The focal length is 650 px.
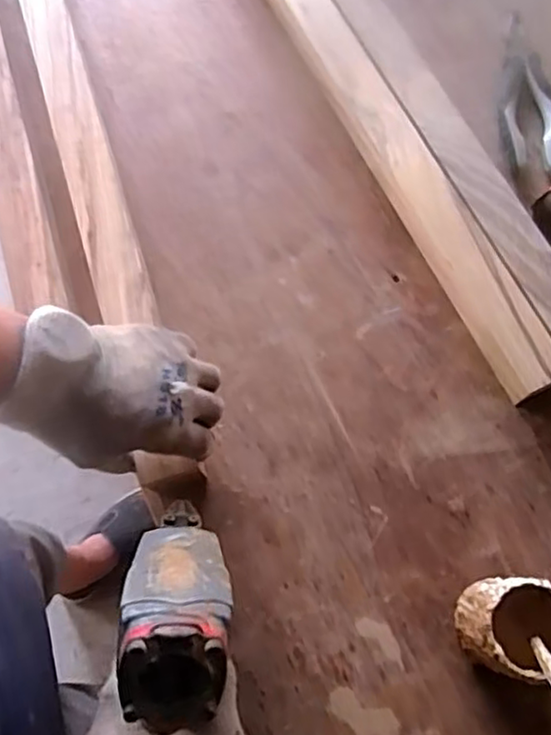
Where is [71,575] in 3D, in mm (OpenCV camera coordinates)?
(-360, 368, 1199)

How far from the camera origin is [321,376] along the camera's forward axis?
1.890ft

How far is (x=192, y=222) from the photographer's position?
24.90 inches

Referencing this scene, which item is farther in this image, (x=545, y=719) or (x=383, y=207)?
(x=383, y=207)

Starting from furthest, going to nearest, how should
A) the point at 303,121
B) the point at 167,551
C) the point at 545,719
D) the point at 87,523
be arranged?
the point at 87,523, the point at 303,121, the point at 545,719, the point at 167,551

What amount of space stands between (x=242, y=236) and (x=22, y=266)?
19.6cm

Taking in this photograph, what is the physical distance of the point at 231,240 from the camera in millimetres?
623

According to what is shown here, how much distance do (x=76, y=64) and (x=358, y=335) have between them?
14.61 inches

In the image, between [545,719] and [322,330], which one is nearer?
[545,719]

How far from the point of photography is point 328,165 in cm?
64.4

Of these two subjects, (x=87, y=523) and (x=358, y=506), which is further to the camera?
(x=87, y=523)

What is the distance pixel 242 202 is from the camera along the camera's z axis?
2.091 ft

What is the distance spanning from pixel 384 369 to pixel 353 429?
63mm

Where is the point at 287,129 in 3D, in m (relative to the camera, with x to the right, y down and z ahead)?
(0.013, -0.242, 0.657)

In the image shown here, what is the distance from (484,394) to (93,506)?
94.1cm

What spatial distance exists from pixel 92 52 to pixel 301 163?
0.260m

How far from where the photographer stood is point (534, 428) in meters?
0.554

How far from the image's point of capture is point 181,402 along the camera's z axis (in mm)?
451

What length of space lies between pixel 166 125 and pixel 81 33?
153 mm

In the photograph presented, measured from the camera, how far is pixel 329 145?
0.648m

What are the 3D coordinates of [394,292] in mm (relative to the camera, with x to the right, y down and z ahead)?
(111, -70, 597)

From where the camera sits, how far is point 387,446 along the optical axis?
0.556m

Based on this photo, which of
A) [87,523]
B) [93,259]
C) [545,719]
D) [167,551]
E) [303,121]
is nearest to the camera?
[167,551]
